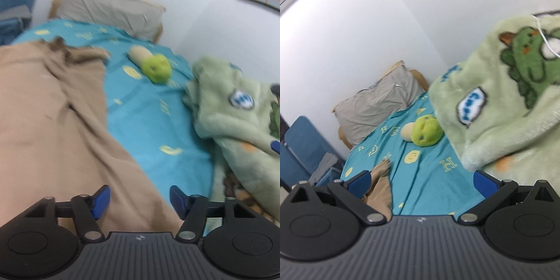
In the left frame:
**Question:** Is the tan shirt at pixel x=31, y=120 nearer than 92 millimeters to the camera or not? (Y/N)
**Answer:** N

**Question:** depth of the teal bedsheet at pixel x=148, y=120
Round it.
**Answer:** 14 inches

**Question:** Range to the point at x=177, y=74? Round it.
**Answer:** 28 inches

